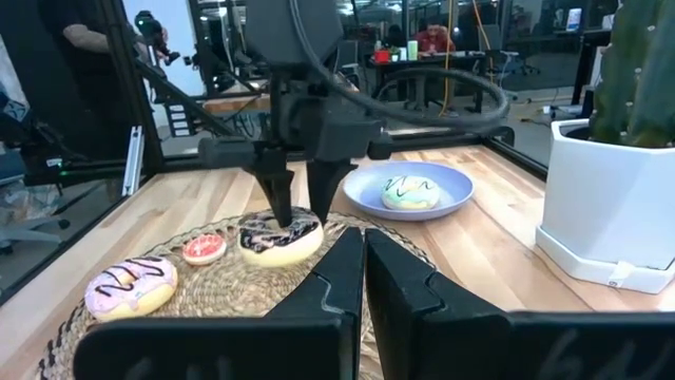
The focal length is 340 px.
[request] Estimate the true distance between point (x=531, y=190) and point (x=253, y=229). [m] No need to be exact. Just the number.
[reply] 0.44
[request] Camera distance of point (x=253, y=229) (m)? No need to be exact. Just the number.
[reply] 0.32
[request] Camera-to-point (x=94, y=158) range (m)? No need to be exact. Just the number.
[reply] 0.80
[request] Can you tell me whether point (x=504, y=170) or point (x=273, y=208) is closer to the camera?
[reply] point (x=273, y=208)
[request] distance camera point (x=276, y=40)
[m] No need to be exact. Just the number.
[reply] 0.22
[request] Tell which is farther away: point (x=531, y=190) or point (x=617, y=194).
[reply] point (x=531, y=190)
